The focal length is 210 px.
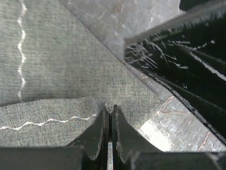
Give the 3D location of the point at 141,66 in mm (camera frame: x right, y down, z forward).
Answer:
(14, -9, 102)

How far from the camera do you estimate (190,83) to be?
0.278 ft

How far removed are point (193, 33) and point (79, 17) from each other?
0.166 meters

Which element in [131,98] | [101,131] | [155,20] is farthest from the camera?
[155,20]

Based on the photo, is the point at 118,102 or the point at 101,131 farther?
the point at 118,102

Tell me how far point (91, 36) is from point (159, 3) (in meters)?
0.092

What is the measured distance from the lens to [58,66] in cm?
20.4

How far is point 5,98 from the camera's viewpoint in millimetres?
195

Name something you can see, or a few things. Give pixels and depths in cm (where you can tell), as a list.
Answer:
- napkin (110, 110)
- light zigzag hem (22, 37): 19.0 cm

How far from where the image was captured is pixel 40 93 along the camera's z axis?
20.3 cm

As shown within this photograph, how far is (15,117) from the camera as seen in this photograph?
0.197 meters

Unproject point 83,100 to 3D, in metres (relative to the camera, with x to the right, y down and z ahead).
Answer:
(-0.029, 0.015, 0.203)

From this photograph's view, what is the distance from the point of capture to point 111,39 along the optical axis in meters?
0.222

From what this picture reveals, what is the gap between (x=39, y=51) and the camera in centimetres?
19.9

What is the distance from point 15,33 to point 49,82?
0.179ft

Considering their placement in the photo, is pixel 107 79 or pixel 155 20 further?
pixel 155 20

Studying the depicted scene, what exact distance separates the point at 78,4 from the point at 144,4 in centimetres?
7.4

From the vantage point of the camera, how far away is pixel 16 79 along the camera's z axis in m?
0.196
